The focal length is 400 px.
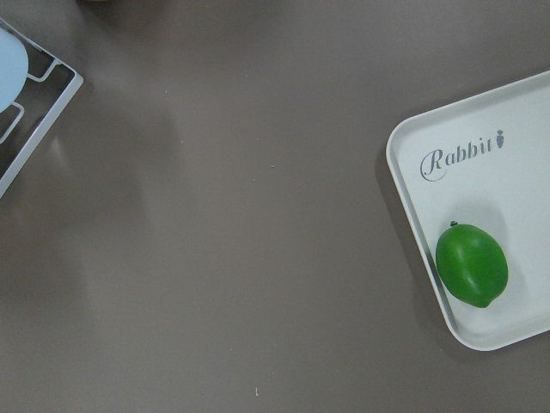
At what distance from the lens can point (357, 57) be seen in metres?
0.391

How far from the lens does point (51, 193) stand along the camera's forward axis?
38.4 centimetres

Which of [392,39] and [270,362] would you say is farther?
[392,39]

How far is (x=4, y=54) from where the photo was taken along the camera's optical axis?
29.3 centimetres

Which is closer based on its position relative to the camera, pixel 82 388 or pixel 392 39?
pixel 82 388

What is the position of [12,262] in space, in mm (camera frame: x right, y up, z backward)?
(-250, -51, -379)

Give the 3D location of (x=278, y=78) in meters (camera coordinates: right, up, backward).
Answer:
(0.003, 0.127, -0.391)

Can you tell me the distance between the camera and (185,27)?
39.7cm

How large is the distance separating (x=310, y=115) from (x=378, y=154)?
7.5 centimetres

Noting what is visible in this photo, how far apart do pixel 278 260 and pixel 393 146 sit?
0.152m

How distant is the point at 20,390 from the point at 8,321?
0.211 feet

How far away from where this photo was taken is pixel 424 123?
1.249 ft

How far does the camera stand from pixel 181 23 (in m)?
0.398

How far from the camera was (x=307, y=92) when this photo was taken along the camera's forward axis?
1.277ft

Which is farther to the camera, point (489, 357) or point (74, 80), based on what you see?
point (74, 80)

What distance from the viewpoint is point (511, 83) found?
0.387 metres

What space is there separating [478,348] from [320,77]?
0.290 metres

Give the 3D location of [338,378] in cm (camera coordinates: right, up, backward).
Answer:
(5.7, -15.4, -36.4)

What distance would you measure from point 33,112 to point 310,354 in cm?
35.2

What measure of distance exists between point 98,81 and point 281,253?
247 millimetres

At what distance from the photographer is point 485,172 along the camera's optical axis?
377mm
